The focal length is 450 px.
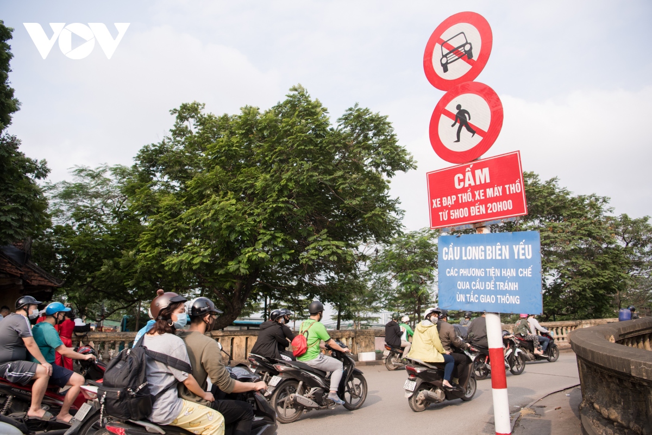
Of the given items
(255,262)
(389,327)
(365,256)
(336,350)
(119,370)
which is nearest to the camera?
(119,370)

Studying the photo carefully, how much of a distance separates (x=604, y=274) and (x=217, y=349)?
101ft

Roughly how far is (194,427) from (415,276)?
19.1 m

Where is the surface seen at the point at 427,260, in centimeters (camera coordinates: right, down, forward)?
(507, 213, 2247)

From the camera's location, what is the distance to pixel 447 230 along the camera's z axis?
3992 mm

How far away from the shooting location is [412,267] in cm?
2242

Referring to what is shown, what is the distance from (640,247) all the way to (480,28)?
126 feet

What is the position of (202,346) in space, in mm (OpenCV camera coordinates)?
(-978, 1025, 3566)

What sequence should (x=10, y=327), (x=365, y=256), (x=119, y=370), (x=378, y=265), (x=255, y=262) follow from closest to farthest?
(x=119, y=370)
(x=10, y=327)
(x=255, y=262)
(x=365, y=256)
(x=378, y=265)

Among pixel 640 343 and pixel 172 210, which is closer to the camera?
pixel 640 343

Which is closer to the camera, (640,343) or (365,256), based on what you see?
(640,343)

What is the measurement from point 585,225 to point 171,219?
2594 cm

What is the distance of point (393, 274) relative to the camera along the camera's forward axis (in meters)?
23.2

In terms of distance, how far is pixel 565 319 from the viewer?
31.5 metres

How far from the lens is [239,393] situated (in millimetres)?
4129

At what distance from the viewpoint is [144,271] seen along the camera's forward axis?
16422mm

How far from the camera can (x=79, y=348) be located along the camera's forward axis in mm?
8719

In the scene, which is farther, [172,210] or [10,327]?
[172,210]

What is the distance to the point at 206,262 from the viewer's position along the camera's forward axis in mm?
15305

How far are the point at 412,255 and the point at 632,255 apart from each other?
21.8 m

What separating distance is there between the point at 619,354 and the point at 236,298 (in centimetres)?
1624

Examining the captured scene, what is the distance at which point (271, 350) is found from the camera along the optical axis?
652cm

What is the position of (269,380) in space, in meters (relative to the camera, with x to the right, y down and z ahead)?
(-0.81, 2.33, 6.42)
